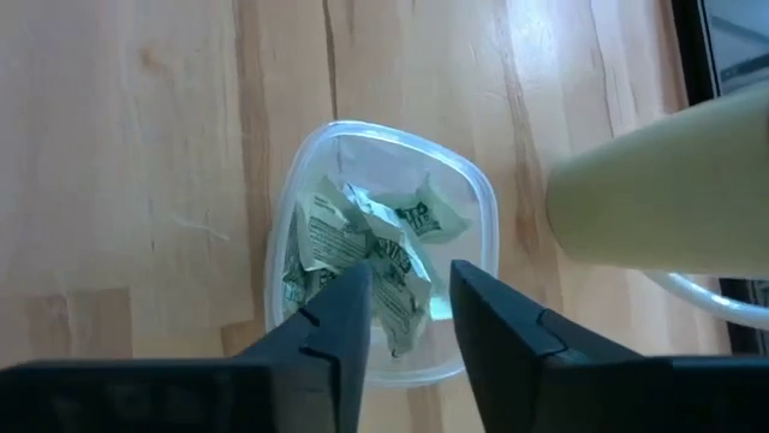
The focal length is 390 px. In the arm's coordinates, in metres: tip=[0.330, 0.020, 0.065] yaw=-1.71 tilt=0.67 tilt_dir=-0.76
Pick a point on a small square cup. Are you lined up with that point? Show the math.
Small square cup: pixel (381, 253)
Spot straight below the gripper: (332, 281)
Gap right in the picture ~ 0.004 m
Gap up in the picture ~ 0.011 m
Picture right, in the arm's axes = (cos(yaw), sin(yaw)) = (cos(-1.71), sin(-1.71)) = (-0.139, -0.990)
Picture up, in the arm's axes = (-sin(yaw), cos(yaw)) = (0.990, -0.139)
Move = gap right * picture right + gap up * picture up = 0.004 * (-0.139, -0.990) + 0.011 * (0.990, -0.139) = (0.010, -0.005) m
Goal = tip + move = (0.330, 0.020) + (0.010, -0.005) = (0.340, 0.015) m
Distance to move = sqrt(0.010**2 + (-0.005)**2) = 0.011 m
Lined up (within 0.02 m)? 0.011 < 0.02, so yes
